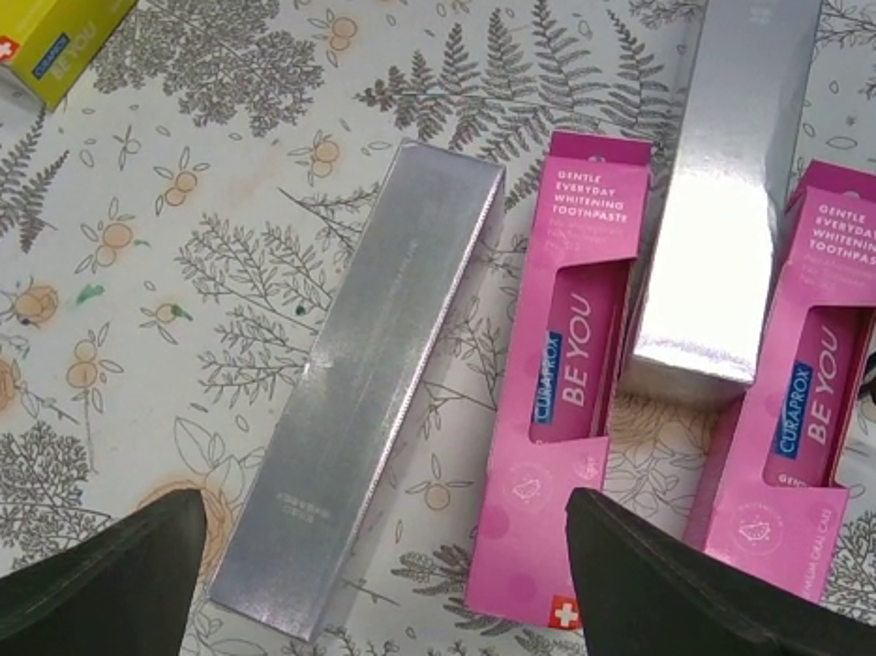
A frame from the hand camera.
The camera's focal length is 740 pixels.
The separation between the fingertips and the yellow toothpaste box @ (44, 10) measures 27.2 cm.
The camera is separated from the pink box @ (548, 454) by 23.5 cm.
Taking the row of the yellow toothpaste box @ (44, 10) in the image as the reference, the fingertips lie below it.
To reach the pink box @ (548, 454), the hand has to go right.
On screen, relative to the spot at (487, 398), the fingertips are lower.
